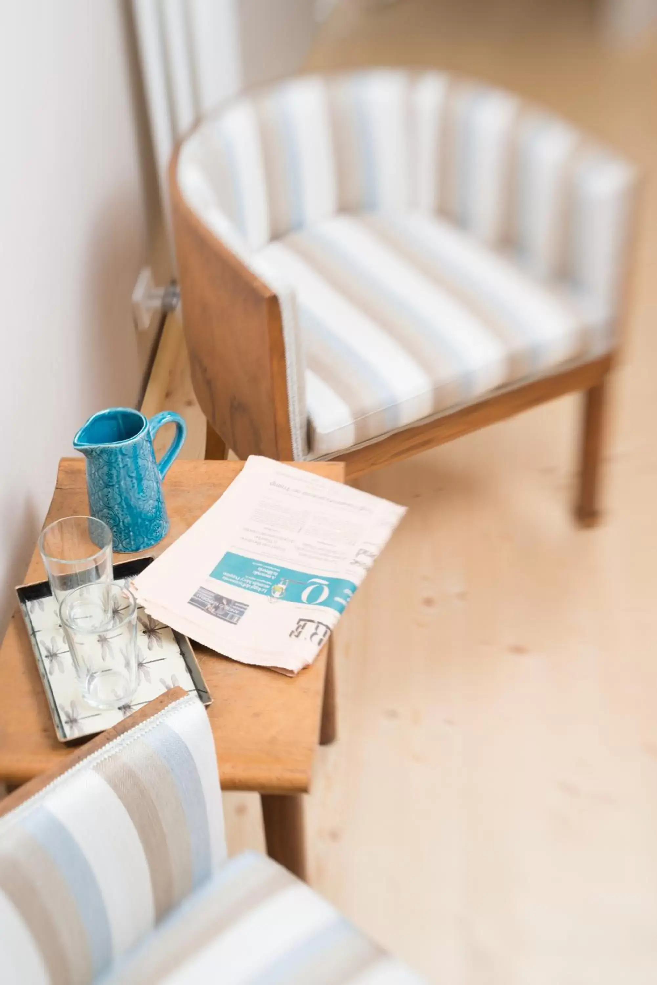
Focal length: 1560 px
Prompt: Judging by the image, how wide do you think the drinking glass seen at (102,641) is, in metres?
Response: The width across the drinking glass seen at (102,641) works out to 0.08 m.

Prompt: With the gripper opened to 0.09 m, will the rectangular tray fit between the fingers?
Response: No.

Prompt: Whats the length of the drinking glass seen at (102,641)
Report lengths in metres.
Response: Judging from the image, the drinking glass seen at (102,641) is about 0.14 m long.

